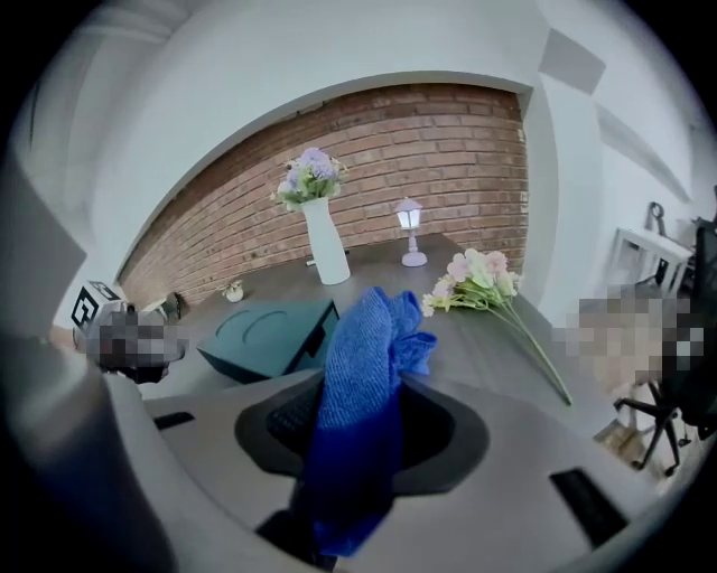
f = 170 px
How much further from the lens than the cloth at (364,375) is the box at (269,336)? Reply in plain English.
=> Just about 0.135 m.
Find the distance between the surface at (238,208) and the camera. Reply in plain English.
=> 0.762 m or so.
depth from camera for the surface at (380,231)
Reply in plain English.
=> It's about 0.764 m away.
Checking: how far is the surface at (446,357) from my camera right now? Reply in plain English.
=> It's roughly 0.201 m from the lens.
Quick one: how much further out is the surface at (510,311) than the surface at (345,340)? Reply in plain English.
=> Roughly 0.132 m farther from the camera.
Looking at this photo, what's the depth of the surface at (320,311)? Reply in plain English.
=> 0.247 m, roughly.
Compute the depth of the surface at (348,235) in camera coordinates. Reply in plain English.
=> Close to 0.789 m.
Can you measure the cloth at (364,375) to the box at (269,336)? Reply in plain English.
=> Looks like 0.191 m.
